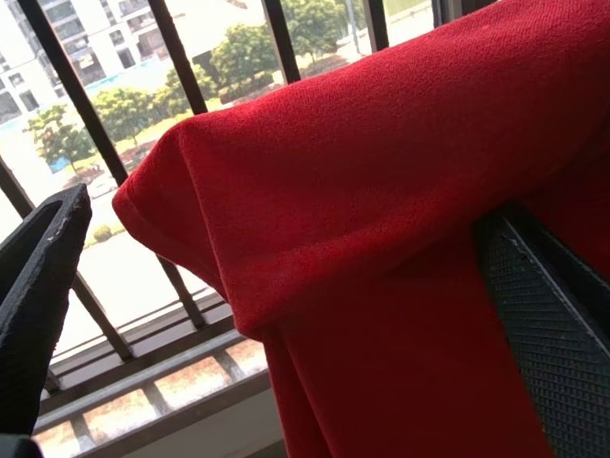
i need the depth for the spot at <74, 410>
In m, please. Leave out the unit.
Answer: 0.842
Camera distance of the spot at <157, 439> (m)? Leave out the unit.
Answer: 0.815
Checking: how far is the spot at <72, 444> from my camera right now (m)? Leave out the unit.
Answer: 0.811
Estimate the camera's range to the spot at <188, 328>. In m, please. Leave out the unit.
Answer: 0.863
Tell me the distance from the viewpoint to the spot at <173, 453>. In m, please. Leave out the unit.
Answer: 0.855
